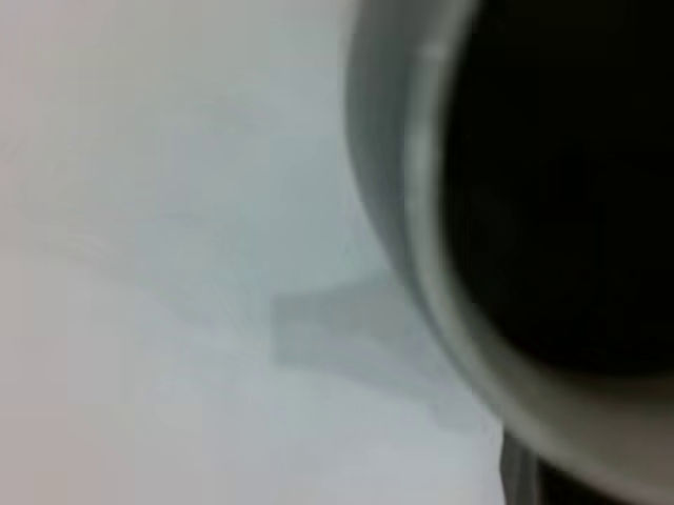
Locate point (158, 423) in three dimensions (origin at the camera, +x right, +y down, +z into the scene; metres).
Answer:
(-0.051, 0.049, 0.192)

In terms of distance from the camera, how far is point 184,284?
179 mm

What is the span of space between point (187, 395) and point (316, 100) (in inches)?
3.66

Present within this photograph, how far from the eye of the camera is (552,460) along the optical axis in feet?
0.318

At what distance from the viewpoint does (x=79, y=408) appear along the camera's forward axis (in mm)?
191

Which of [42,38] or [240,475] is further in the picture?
[240,475]

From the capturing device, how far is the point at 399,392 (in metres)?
0.188

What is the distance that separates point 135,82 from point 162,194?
2.9 centimetres

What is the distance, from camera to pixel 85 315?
18.2 cm

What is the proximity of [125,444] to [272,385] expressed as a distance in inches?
1.91

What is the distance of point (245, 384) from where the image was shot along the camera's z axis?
18.8 cm

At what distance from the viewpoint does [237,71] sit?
163 mm

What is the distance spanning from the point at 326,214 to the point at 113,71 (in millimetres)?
65

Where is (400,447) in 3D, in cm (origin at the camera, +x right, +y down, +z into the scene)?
(2.1, 5.7, 19.3)

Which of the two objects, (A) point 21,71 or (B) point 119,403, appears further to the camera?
(B) point 119,403

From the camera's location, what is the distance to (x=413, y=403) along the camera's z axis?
0.620ft

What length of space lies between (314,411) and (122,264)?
0.070m

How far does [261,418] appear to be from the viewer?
191 millimetres

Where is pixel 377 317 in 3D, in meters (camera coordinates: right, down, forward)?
(0.013, 0.017, 0.181)

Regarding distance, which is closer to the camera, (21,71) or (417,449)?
(21,71)

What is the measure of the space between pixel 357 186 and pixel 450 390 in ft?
0.218
